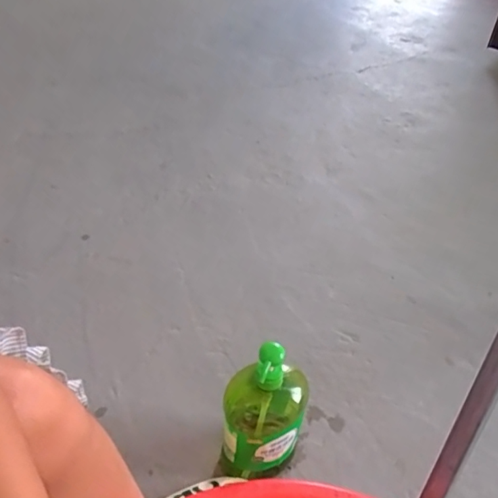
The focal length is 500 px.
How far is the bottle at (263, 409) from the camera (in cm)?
69.1
